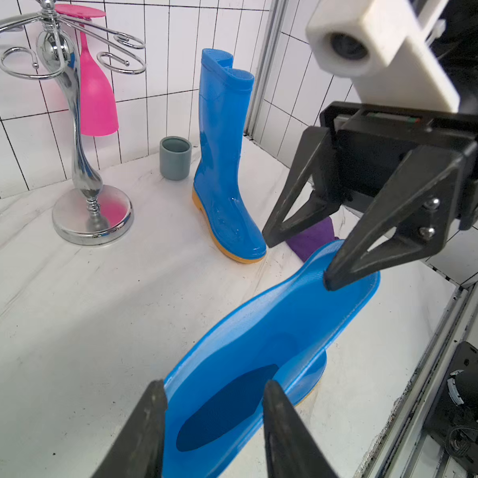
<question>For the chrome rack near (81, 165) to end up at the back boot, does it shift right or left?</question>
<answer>Right.</answer>
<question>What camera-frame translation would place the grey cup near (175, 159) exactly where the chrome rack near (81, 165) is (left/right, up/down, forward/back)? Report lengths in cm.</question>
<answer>Left: 13.2 cm, down: 5.8 cm, back: 17.4 cm.</answer>
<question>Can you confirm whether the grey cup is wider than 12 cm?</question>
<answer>No.</answer>
